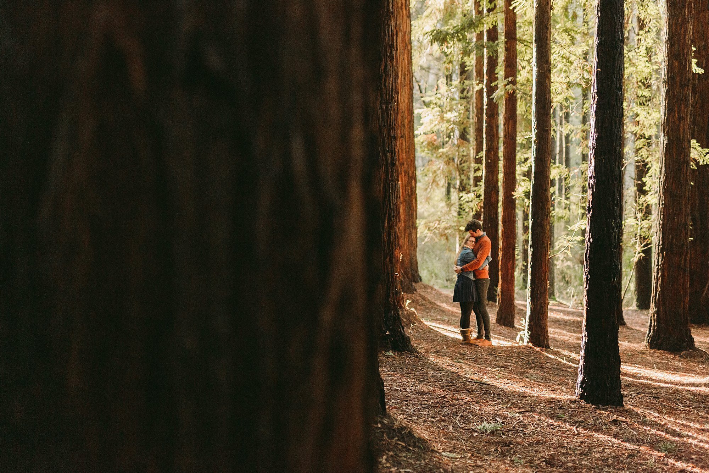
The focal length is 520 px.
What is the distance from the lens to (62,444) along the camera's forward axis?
1220mm

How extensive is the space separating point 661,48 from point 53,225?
1599 centimetres

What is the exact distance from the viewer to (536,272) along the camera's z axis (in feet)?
32.9

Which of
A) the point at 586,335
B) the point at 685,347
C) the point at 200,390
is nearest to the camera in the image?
the point at 200,390

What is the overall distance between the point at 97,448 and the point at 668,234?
1238 cm

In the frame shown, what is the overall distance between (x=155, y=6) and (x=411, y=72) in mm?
16064

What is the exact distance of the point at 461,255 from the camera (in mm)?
9672

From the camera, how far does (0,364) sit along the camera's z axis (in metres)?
1.25

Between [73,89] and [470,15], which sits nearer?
[73,89]

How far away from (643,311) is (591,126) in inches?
607

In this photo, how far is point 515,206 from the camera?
12883 millimetres

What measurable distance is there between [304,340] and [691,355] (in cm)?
1214

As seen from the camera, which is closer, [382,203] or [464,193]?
[382,203]

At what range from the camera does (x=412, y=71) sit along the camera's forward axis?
16.7 metres

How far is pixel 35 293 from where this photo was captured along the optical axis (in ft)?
4.00

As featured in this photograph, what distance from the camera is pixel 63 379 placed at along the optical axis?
3.97 ft

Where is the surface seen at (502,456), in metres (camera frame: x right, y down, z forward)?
(1.34, 1.99, 4.68)

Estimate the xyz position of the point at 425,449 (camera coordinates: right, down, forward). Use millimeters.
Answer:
(535, 1589, 3861)

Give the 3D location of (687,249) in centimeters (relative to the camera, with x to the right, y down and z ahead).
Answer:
(716, 28, 1110)

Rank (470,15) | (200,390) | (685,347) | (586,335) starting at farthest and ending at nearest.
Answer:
(470,15), (685,347), (586,335), (200,390)

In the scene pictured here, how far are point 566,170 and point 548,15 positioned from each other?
21.1 feet

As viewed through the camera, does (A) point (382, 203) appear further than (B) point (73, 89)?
Yes

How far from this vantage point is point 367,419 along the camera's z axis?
4.45 ft
